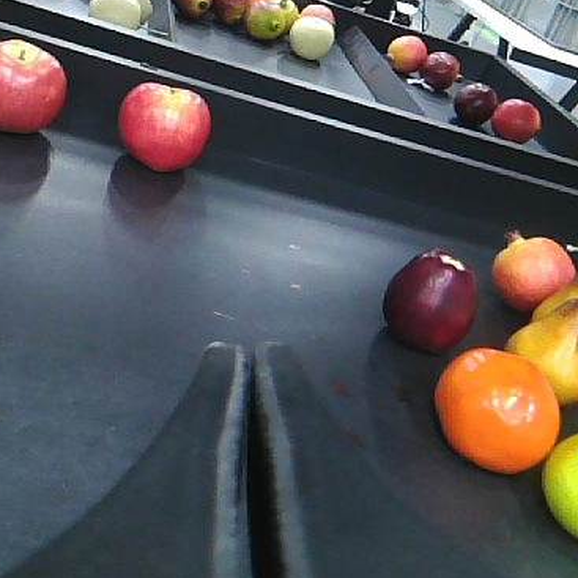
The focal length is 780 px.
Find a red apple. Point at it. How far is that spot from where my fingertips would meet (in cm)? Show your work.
Where the fingertips would meet: pixel (250, 402), depth ≈ 12.0 cm
Red apple: pixel (16, 82), depth ≈ 76.6 cm
Forward = object depth - fingertip depth = 76.6 - 12.0 = 64.6 cm
Right of the fingertips ≈ -22.8 cm
Down from the fingertips ≈ -15.3 cm
Distance = √(forward² + right² + down²) = √(64.6² + (-22.8)² + (-15.3)²) = 70.2 cm
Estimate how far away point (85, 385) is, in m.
0.511
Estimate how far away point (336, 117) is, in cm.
106.5
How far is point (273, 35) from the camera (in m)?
1.502
